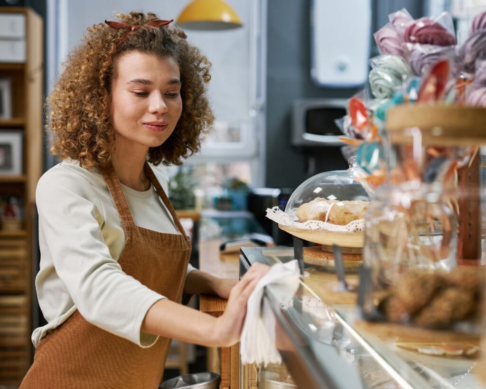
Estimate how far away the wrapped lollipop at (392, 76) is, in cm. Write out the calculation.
Opposite edges: (384, 54), (384, 98)
Physical size ~ 6.0 cm
Size in the image = 98 - 54 = 44 px
Focal length ~ 590 px
Depth = focal length * physical size / size in the image = 590 * 6.0 / 44 = 80.5 cm
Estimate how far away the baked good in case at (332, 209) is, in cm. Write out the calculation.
Opposite edges: (296, 209), (365, 213)
Physical size ~ 12.8 cm
Size in the image = sqrt((365 - 296)**2 + (213 - 209)**2) = 69 px
Depth = focal length * physical size / size in the image = 590 * 12.8 / 69 = 109.4 cm
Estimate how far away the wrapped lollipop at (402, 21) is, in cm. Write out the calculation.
Opposite edges: (388, 15), (405, 30)
Physical size ~ 3.2 cm
Size in the image = sqrt((405 - 388)**2 + (30 - 15)**2) = 23 px
Depth = focal length * physical size / size in the image = 590 * 3.2 / 23 = 82.1 cm
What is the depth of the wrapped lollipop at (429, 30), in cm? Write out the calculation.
Opposite edges: (404, 32), (455, 37)
Physical size ~ 7.0 cm
Size in the image = sqrt((455 - 404)**2 + (37 - 32)**2) = 51 px
Depth = focal length * physical size / size in the image = 590 * 7.0 / 51 = 81.0 cm
